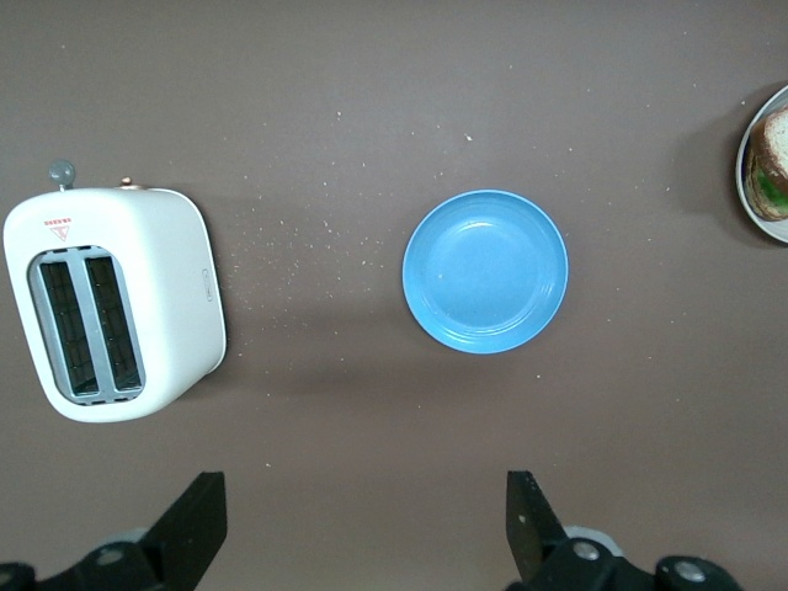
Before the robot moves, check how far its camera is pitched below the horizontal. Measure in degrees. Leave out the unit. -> 80
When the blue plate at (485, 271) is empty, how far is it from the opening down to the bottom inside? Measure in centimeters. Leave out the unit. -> 1.7
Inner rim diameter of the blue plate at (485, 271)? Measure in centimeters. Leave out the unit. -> 18.6
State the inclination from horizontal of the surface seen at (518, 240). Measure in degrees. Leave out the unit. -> 6
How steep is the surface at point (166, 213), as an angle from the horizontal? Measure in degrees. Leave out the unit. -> 90
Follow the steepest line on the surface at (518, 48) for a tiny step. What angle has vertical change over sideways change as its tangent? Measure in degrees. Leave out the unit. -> 0
